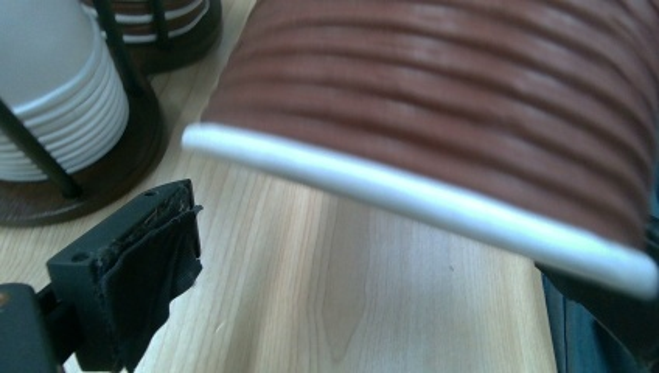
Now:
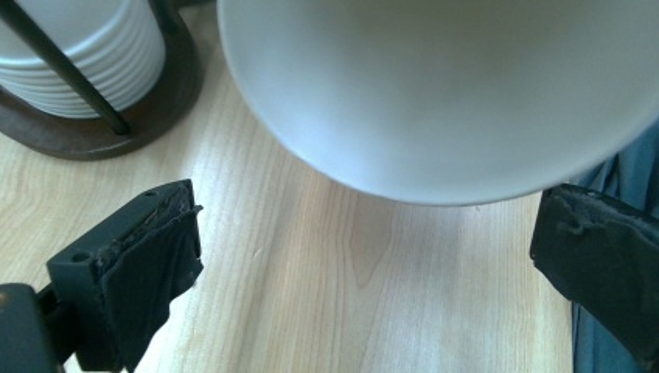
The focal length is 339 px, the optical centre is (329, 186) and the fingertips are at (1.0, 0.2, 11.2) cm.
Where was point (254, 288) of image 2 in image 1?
[214, 369]
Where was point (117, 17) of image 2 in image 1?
[79, 76]
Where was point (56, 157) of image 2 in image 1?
out of view
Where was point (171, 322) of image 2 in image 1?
out of view
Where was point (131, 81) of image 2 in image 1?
[87, 142]
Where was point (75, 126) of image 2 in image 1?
[17, 190]
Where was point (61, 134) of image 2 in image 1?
[0, 198]
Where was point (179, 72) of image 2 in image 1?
[141, 134]
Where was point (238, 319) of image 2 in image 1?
out of view
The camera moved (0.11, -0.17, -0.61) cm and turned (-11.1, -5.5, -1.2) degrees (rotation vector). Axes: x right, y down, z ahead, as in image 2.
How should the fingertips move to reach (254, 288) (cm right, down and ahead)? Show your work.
Same point in image 1: (214, 369)
Lens distortion: small
With the camera's turn undone = (214, 369) rotated by (11.1, 5.5, 1.2) degrees = (254, 286)
Disparity in y = 286 - 288 = -2 px, too small to triangulate
Depth by eye ≈ 17.0 cm
Right of the camera = (x - centre x) * depth / focal length = (254 - 329) * 17.0 / 339 = -3.8 cm
Down from the camera = (y - centre y) * depth / focal length = (288 - 186) * 17.0 / 339 = 5.1 cm
From the fingertips = (right, down, depth) - fingertips = (-3.8, 5.1, 17.0) - (1.0, 0.2, 11.2) = (-4.8, 4.9, 5.8) cm
Would closing now pinch that exact spot? no
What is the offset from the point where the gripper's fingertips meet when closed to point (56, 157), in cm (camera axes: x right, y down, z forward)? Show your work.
Same point in image 1: out of view, so can't triangulate
Depth by eye ≈ 17.1 cm
Right of the camera ≈ -14.0 cm
Down from the camera ≈ -1.5 cm
From the fingertips = (right, down, depth) - fingertips = (-14.0, -1.5, 17.1) - (1.0, 0.2, 11.2) = (-15.0, -1.7, 5.9) cm
Would closing now pinch that exact spot? no
